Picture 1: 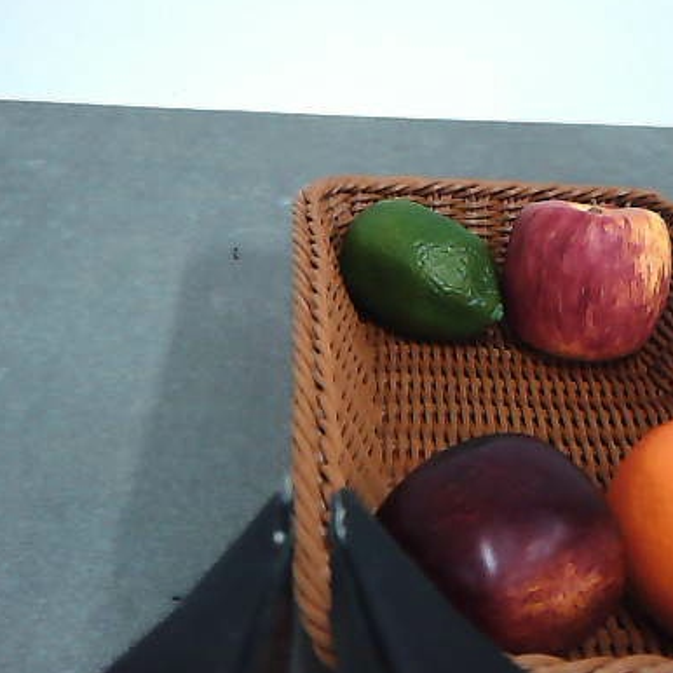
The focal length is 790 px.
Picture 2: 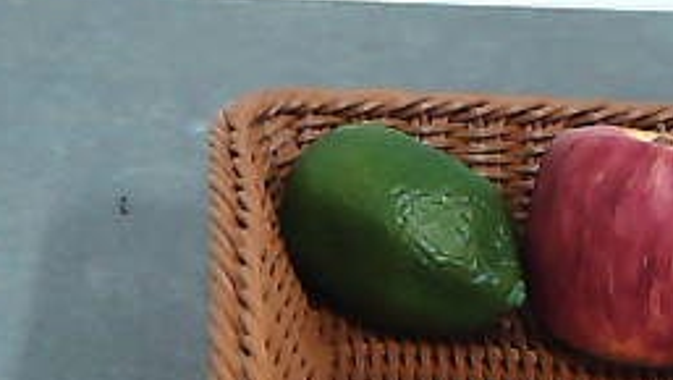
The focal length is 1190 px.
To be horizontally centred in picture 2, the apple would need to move left.
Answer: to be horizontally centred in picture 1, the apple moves left.
